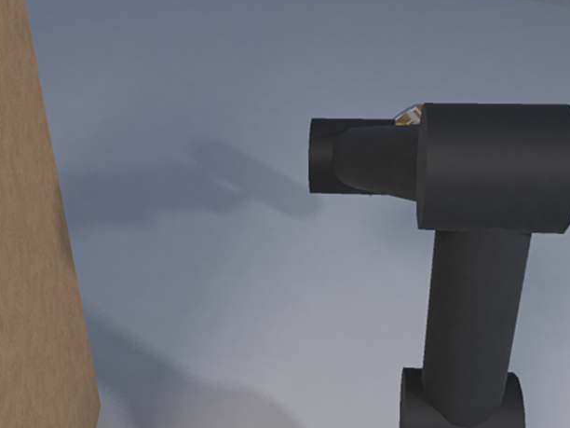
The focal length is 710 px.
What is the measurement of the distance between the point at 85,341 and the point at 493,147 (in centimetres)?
52.2

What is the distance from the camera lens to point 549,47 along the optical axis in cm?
234.0

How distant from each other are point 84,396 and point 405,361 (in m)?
0.384

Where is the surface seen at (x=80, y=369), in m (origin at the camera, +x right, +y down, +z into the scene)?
(-0.209, 0.159, 0.723)

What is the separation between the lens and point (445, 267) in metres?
0.439

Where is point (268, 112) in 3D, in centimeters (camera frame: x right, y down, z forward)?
(-4.1, -25.4, 178.5)

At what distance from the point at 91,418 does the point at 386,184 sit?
1.427 feet

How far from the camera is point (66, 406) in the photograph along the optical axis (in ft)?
2.147

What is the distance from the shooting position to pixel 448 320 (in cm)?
45.3

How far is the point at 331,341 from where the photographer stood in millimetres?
912

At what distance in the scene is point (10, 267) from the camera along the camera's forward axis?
1.710 feet

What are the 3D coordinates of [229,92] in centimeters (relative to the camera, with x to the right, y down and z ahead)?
(-15.1, -33.0, 194.9)

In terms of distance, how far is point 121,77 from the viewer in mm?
2116

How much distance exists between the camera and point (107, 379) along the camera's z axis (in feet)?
2.808

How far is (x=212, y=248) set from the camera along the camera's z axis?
114.9 cm
